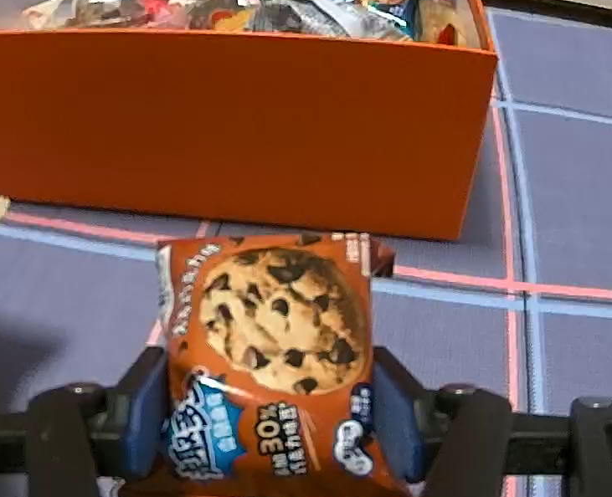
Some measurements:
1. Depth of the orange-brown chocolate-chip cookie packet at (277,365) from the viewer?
12.8 centimetres
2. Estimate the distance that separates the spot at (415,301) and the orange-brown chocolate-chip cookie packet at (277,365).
15.6 centimetres
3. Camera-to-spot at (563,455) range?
8.8 centimetres
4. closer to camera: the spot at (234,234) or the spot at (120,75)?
the spot at (120,75)
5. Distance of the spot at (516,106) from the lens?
39.5 centimetres
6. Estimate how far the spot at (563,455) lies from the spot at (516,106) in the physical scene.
34.7 centimetres
